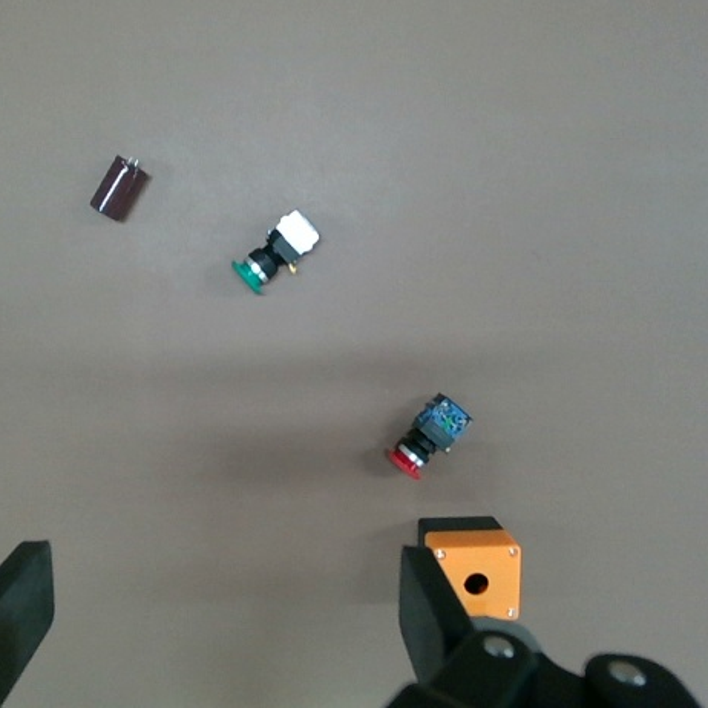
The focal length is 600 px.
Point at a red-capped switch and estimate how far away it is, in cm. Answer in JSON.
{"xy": [428, 434], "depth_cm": 54.2}
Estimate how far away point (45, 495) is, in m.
0.587
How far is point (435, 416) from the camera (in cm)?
54.1
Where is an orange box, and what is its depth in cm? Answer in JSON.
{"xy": [474, 570], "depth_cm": 52.4}
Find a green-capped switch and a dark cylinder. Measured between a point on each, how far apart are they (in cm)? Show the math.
Green-capped switch: at (275, 253), depth ~ 52.7 cm
Dark cylinder: at (120, 187), depth ~ 52.0 cm
Gap in the image plane ~ 14.8 cm
Depth gap = 52.7 - 52.0 = 0.7 cm
Distance = sqrt(gap in the image plane**2 + depth gap**2) = sqrt(14.8**2 + 0.7**2) = 14.8 cm
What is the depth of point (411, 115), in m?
0.529
